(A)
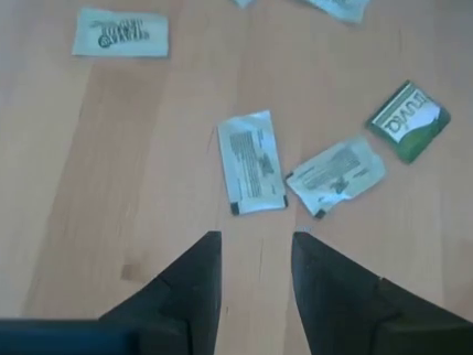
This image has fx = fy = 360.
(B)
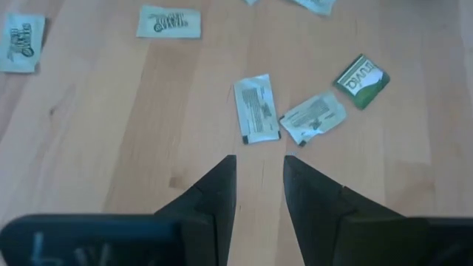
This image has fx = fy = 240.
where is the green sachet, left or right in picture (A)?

Right.

